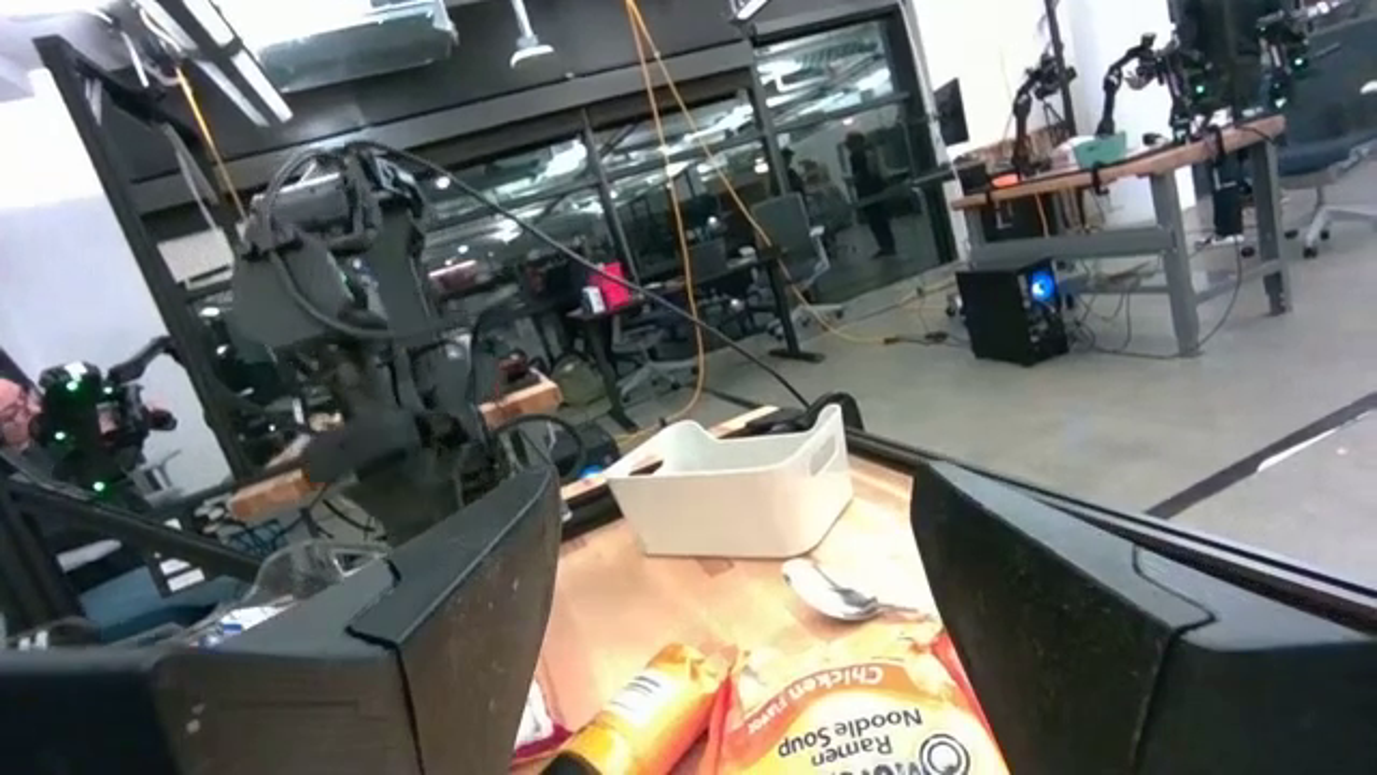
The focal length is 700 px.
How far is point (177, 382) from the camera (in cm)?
185.5
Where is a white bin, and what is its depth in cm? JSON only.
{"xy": [743, 496], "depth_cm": 54.6}
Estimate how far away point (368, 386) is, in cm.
45.0
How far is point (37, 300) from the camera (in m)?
2.14
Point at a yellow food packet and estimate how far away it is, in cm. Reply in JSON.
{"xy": [863, 709], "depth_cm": 31.7}
